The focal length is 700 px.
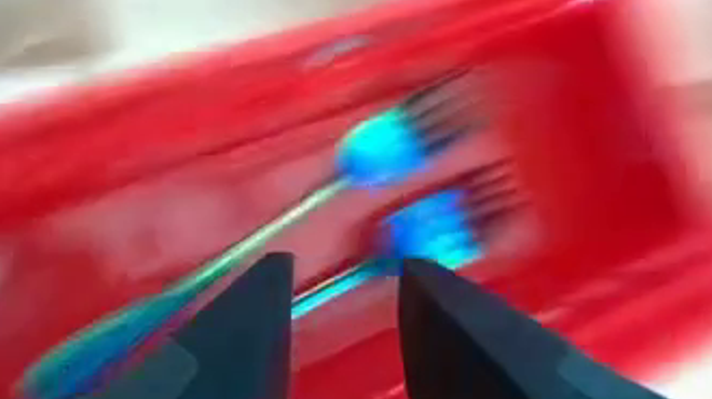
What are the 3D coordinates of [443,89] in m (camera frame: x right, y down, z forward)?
(0.032, -0.042, 0.269)

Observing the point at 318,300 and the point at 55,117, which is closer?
the point at 55,117

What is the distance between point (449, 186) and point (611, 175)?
6.1 centimetres

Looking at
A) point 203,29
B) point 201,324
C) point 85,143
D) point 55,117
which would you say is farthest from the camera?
point 203,29

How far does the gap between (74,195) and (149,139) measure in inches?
1.84

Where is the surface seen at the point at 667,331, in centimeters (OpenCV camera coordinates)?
(8.3, 3.5, 20.0)

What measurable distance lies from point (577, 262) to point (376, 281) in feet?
0.250

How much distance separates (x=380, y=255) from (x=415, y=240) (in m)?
0.015

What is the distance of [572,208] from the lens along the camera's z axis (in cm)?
28.4

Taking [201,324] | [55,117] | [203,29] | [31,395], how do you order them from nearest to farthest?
[201,324]
[55,117]
[31,395]
[203,29]

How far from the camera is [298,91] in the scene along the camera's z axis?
7.51 inches

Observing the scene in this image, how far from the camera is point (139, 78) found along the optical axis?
130mm

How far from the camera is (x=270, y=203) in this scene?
24.0 centimetres

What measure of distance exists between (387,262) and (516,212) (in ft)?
0.191

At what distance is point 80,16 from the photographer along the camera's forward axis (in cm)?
22.3

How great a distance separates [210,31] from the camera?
24.1cm

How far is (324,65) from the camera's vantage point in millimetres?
173

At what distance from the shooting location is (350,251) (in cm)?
25.0

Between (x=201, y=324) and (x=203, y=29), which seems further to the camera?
(x=203, y=29)

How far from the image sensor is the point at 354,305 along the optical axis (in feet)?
0.815

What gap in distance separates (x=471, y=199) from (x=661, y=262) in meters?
0.066

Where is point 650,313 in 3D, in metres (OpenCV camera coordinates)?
(0.084, 0.033, 0.213)

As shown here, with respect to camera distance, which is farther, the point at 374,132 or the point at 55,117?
the point at 374,132
